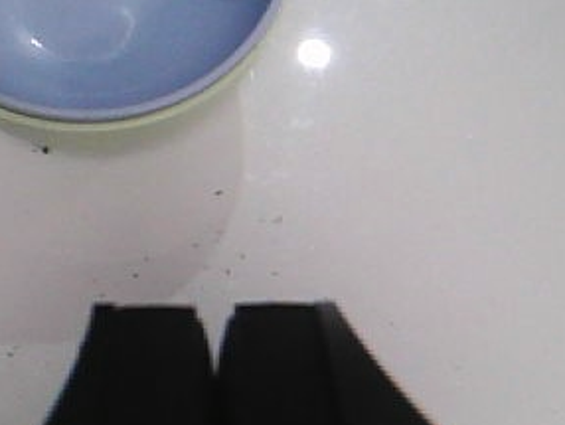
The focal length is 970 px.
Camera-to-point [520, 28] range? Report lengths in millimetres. 396
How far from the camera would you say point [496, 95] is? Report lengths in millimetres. 382
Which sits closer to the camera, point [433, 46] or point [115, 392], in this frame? point [115, 392]
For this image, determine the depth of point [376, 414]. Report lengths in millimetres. 95
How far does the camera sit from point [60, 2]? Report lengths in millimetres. 352
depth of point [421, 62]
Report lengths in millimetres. 384
